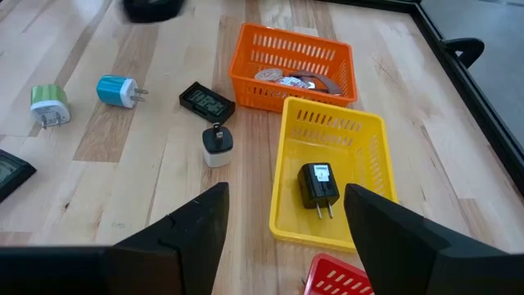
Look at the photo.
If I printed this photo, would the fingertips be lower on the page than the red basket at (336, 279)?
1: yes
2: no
2
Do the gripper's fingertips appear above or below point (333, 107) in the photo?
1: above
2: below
2
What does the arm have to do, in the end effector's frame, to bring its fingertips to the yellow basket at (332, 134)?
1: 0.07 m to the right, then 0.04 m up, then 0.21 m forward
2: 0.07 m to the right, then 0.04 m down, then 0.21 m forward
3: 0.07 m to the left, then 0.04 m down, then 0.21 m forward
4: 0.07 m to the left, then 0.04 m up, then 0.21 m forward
2
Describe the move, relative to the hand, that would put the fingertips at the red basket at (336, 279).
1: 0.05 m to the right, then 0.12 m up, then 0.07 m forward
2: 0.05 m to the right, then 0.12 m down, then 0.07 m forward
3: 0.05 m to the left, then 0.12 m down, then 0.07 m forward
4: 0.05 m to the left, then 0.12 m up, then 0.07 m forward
2
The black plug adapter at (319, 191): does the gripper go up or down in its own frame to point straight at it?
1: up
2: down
2
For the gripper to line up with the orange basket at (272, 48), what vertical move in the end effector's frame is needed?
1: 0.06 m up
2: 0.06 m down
1
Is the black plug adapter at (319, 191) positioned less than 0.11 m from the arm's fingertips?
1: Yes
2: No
2
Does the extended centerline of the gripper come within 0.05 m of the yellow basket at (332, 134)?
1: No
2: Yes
1
